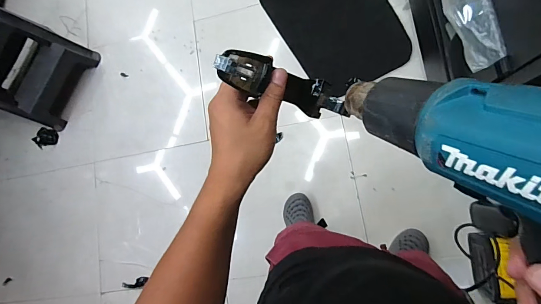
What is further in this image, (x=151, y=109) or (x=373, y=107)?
(x=151, y=109)

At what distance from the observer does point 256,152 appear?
12.17 inches

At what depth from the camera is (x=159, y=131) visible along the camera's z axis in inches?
58.57

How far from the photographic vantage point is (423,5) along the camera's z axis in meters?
1.103

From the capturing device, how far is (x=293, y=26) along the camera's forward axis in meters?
1.357

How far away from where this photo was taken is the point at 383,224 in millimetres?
1251

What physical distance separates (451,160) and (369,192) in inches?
43.12

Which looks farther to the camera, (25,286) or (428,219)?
(25,286)

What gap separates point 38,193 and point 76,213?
0.227m

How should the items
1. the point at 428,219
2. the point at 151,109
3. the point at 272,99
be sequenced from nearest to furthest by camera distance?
the point at 272,99 < the point at 428,219 < the point at 151,109

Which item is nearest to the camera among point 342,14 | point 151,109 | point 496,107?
point 496,107

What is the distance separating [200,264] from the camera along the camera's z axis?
0.329m

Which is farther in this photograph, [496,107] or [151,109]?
[151,109]

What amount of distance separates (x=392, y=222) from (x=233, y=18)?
3.780 feet

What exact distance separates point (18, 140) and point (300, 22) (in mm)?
1426

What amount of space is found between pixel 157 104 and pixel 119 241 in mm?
662

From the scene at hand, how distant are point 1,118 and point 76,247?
2.650ft

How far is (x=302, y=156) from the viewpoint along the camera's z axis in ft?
4.364

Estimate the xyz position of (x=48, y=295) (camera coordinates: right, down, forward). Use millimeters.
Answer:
(-1037, 662, 1505)

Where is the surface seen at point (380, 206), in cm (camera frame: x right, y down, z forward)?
(41.5, 20.2, 125.5)

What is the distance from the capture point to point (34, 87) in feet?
4.495

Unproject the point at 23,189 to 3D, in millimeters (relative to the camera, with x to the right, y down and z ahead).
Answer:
(-1222, 181, 1556)

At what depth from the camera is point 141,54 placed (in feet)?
4.789
